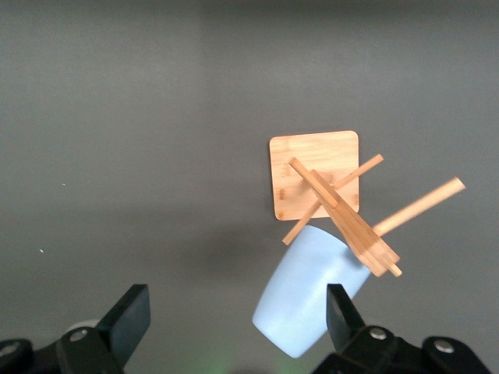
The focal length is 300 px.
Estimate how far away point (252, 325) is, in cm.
65.3
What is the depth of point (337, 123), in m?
0.555
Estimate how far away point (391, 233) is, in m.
0.602
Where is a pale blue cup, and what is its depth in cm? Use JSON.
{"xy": [290, 313], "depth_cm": 26.6}
